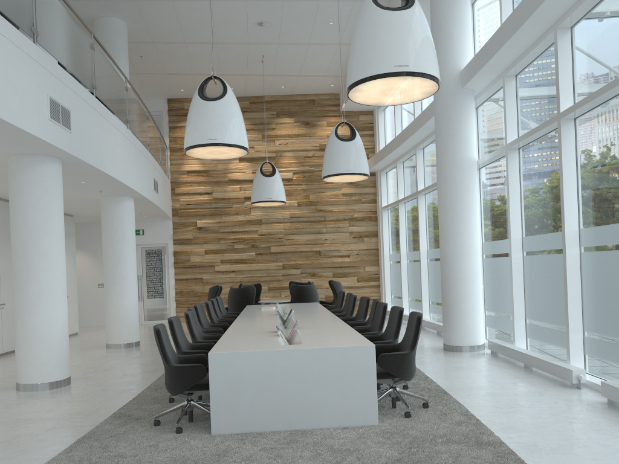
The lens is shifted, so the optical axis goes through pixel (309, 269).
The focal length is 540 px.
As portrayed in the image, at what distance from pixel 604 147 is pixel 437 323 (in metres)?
5.94

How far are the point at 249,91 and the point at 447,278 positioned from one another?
9.53 m

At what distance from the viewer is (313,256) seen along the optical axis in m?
16.1

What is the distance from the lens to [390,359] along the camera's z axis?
5063 millimetres

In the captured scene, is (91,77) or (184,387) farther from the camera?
(91,77)

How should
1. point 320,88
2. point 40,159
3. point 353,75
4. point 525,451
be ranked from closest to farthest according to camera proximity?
point 525,451 < point 353,75 < point 40,159 < point 320,88

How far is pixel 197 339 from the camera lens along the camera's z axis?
21.6ft

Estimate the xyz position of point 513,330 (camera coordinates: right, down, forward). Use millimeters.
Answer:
(3059, 916, 8037)

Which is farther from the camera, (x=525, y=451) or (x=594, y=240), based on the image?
(x=594, y=240)

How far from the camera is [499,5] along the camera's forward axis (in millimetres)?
8487

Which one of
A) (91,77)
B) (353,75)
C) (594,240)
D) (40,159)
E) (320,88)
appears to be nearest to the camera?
(353,75)

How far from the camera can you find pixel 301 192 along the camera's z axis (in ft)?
52.8

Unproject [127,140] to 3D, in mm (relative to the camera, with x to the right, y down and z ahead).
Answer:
(-3349, -2373, 9884)

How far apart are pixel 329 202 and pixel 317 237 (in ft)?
3.68

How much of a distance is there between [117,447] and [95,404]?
6.00ft

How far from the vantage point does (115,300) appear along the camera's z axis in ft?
35.4

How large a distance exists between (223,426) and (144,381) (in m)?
2.99

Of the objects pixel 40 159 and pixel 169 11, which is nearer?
pixel 40 159

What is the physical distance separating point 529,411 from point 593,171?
285 cm

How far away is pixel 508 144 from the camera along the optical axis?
26.1 feet

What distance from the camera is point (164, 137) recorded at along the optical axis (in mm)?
15998

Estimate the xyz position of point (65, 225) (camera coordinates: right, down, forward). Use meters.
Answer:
(-6.11, -1.09, 13.44)

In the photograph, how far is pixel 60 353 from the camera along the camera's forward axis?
7167 mm
